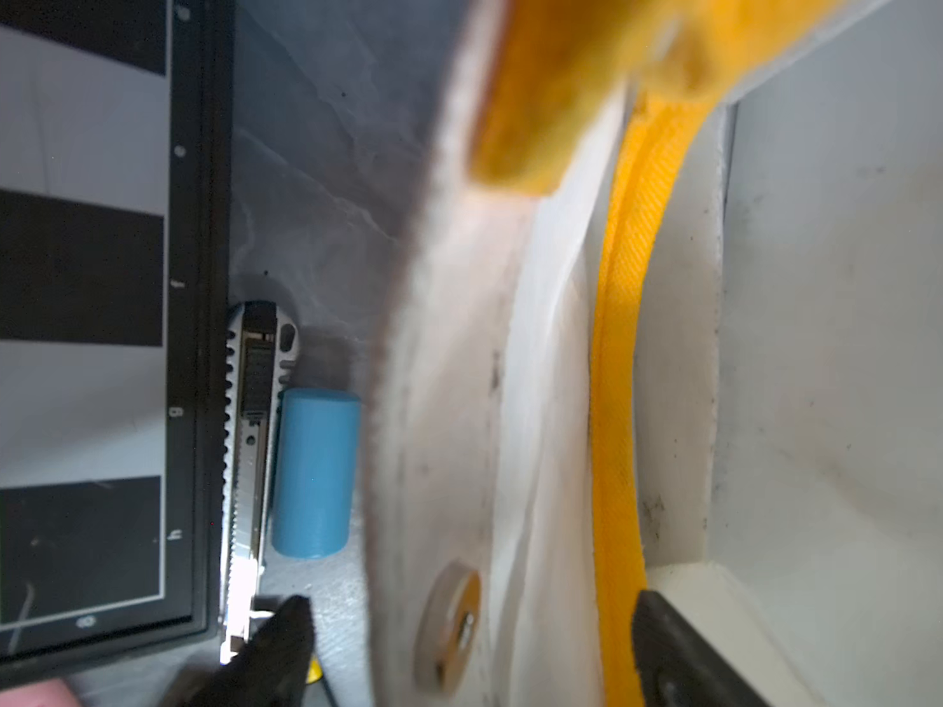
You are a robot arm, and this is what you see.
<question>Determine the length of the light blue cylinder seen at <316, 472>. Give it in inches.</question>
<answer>2.3 inches.</answer>
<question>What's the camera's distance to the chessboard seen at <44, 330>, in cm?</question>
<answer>11.2 centimetres.</answer>
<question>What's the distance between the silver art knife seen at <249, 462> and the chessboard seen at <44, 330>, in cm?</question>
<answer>6.9 centimetres.</answer>
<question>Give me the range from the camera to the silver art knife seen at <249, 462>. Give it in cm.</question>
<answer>15.9 centimetres.</answer>
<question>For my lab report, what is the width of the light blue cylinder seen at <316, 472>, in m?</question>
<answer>0.029 metres.</answer>
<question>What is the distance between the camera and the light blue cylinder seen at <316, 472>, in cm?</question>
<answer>16.0 centimetres.</answer>
